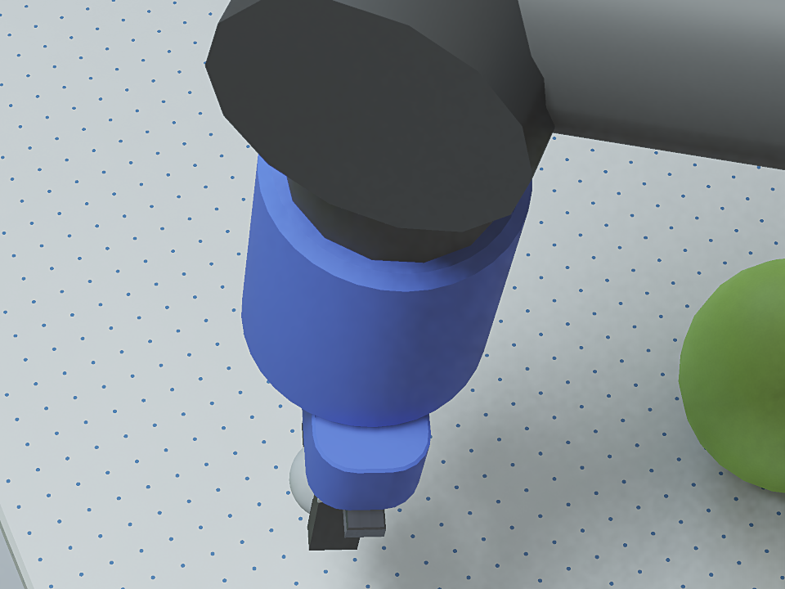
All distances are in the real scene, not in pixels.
- spatial distance the point at 626,348 to the point at 765,440: 92 mm
- the point at 558,271 farther than the point at 376,457 by: 265 mm
- the point at 309,431 camera range: 587 mm
- the point at 626,348 range from camera: 824 mm
- the point at 765,440 distance to camera: 744 mm
